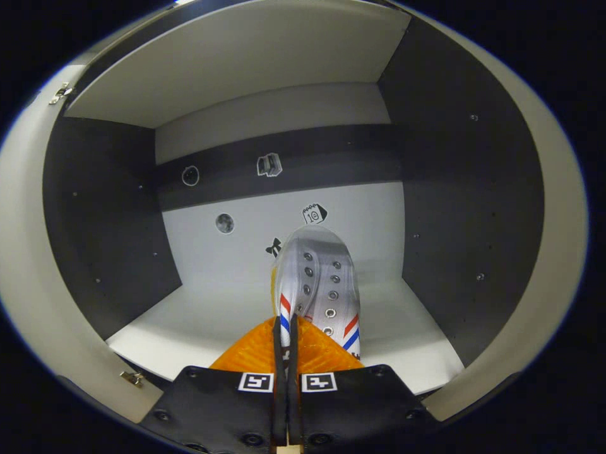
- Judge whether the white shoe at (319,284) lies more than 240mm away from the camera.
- no
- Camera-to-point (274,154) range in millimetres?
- 322mm
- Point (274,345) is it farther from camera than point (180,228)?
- no
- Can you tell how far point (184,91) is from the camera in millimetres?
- 226mm
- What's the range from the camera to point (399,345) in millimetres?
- 182mm
